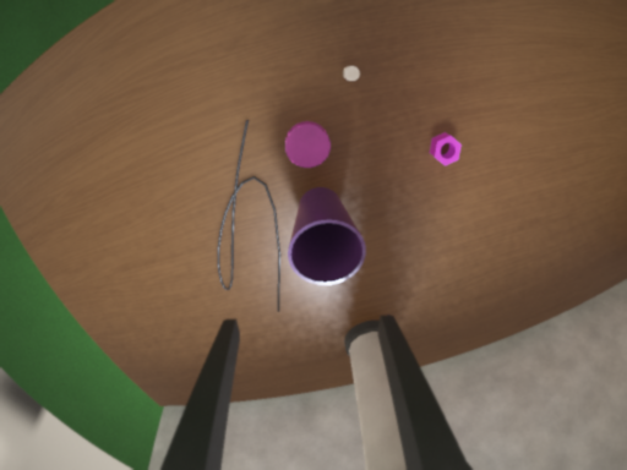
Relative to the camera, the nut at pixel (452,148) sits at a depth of 34.0 cm.
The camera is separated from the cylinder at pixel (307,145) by 32.2 cm.
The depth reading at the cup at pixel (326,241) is 36.2 cm.
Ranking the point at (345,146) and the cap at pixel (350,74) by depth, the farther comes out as the point at (345,146).
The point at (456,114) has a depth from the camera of 32.6 cm.
